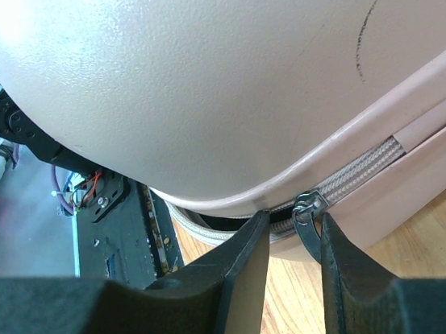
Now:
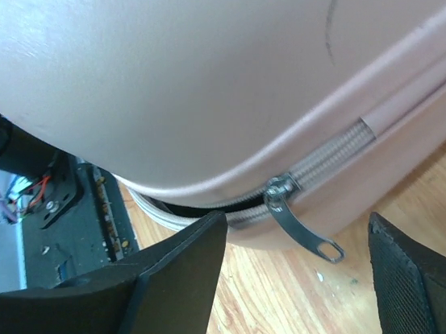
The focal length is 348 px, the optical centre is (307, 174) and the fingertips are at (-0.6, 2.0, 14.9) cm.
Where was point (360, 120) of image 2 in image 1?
[391, 137]
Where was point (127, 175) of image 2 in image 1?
[162, 189]
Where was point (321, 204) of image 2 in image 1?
[352, 216]
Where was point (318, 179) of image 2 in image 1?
[346, 195]
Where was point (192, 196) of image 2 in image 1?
[224, 208]
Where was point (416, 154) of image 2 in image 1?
out of view
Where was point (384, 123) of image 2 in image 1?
[415, 139]
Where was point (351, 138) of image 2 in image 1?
[381, 154]
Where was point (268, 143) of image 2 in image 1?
[297, 161]
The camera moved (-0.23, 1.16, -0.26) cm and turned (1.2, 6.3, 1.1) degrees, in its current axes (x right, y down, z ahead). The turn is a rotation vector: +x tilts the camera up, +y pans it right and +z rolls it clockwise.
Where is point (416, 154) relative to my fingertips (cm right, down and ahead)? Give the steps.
Same point in image 1: out of view, so can't triangulate
Depth by eye: about 20.0 cm
Right of the camera = (x - centre x) * depth / focal length = (416 - 307) * 20.0 / 348 = 6.3 cm
Down from the camera = (y - centre y) * depth / focal length = (154 - 174) * 20.0 / 348 = -1.1 cm
From the fingertips = (right, down, depth) - fingertips = (6.3, -1.1, 20.0) - (-0.6, 2.0, 14.9) = (6.9, -3.1, 5.1) cm
Would closing now pinch that exact spot? no
